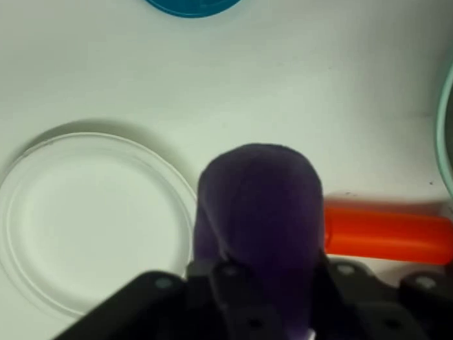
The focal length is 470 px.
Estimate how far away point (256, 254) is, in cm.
13.3
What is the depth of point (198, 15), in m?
0.321
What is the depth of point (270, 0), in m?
0.319
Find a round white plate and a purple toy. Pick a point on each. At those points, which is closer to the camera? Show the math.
Round white plate: at (98, 201), depth ≈ 38.6 cm
Purple toy: at (259, 227), depth ≈ 13.5 cm
Depths: 13.5 < 38.6
Closer to the camera: purple toy
